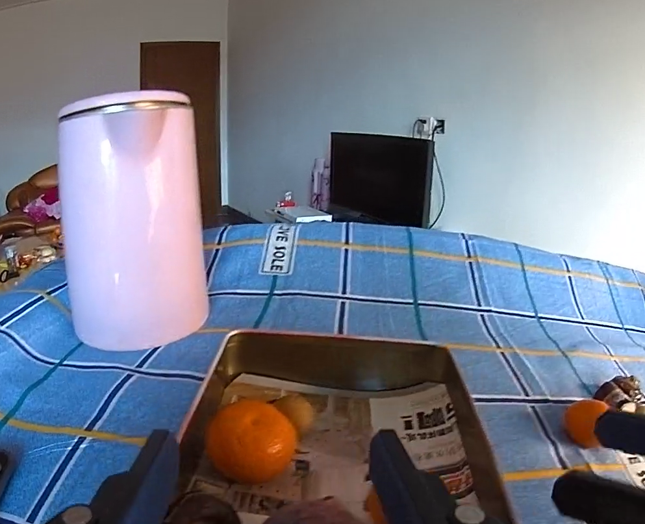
Where along the depth axis is point (434, 160), counting from the camera (metres)? Roughly is fine. Number only.
1.8
Depth reading at the kettle near (134, 230) (metres)? Roughly is fine. Number only.
0.3
For this photo, is the tin near (472, 412) or point (403, 462) closer to the camera?
point (403, 462)
The tin near (472, 412) from the kettle near (134, 230), distance (metres)? Roughly is fine. Number only.
0.3
Does the camera see point (115, 273) at a greater distance than point (446, 139)? Answer yes or no.
No
Where along the depth axis is point (336, 77), counting from the camera (metres)? Roughly is fine. Number only.
2.4
Where along the depth axis is point (464, 32), counting from the camera (metres)? Roughly is fine. Number only.
1.5
